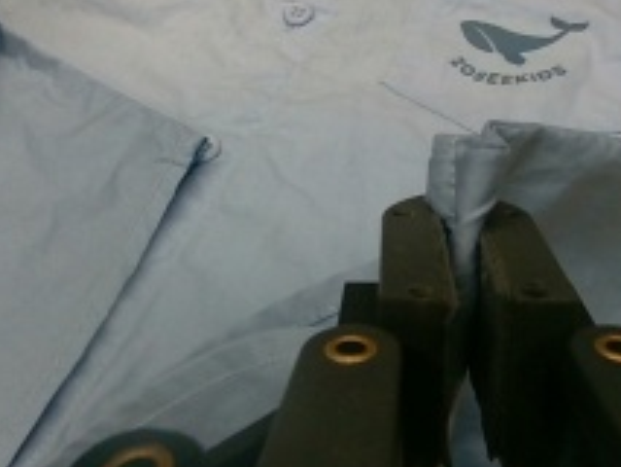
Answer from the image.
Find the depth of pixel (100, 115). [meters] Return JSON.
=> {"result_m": 0.233}
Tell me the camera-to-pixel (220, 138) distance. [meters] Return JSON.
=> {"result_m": 0.220}
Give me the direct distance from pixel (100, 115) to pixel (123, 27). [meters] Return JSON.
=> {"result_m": 0.050}
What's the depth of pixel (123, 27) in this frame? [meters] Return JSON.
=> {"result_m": 0.261}
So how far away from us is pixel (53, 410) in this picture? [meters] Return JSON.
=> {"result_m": 0.172}
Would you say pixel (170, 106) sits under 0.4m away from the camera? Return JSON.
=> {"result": true}
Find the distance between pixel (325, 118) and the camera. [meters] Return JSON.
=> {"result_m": 0.219}
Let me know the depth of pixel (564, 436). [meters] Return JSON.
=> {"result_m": 0.074}
